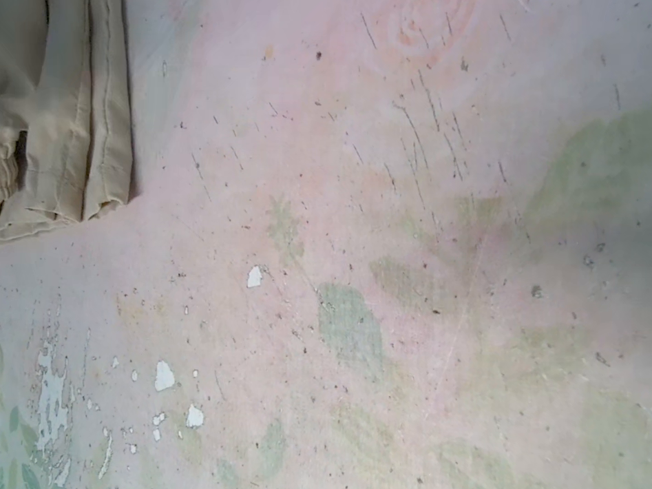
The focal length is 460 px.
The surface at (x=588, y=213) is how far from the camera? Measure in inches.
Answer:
It's about 6.1 inches away.
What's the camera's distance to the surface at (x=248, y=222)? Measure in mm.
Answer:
It's about 257 millimetres away.
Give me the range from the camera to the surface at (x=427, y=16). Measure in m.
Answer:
0.199 metres, roughly.
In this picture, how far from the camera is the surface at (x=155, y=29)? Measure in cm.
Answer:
Close to 31.1 centimetres.
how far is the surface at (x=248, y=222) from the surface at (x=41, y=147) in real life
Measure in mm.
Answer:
Straight line: 175 millimetres.
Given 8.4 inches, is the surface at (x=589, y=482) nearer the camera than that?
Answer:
yes
